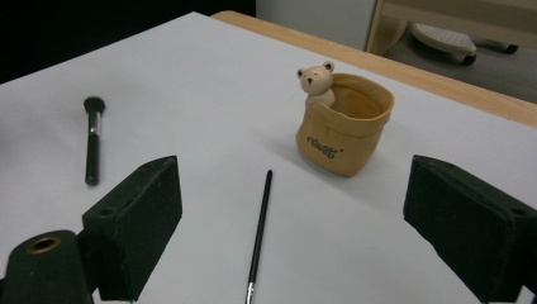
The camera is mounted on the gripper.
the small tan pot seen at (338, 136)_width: 7.3 centimetres.
